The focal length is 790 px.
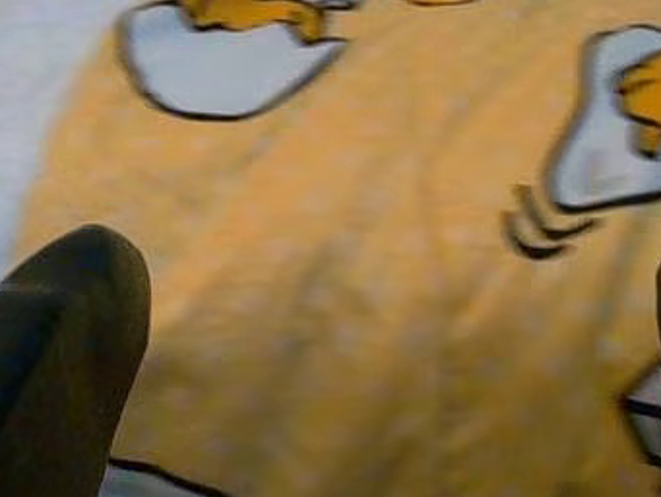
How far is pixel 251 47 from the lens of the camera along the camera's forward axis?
0.46 m

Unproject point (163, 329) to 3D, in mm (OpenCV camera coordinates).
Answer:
(-70, 34, 334)

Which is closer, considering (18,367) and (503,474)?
(18,367)

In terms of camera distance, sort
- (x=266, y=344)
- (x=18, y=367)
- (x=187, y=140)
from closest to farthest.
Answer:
(x=18, y=367), (x=266, y=344), (x=187, y=140)

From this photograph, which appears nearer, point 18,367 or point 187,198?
point 18,367

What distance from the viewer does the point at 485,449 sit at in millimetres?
338

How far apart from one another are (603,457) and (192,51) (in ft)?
1.01

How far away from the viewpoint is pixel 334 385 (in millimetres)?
333

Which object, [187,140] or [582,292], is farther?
[187,140]

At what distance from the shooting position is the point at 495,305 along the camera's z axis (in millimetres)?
334

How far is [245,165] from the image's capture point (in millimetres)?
367

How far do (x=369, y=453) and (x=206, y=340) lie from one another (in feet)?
0.27

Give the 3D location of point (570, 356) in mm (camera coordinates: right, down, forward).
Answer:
(100, 45, 331)

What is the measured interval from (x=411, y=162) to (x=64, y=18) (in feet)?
1.00

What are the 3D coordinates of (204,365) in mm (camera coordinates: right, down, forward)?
(-53, 49, 333)

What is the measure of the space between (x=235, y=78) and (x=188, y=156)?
0.07 m

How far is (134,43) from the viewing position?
0.46 meters

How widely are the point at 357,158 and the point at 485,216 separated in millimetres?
65

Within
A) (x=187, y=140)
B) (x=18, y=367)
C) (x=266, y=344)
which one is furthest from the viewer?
(x=187, y=140)

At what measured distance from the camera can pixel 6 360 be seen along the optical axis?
68mm

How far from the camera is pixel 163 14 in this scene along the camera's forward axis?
0.47m

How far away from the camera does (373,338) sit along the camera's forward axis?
33.2cm

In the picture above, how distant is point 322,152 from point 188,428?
136 mm
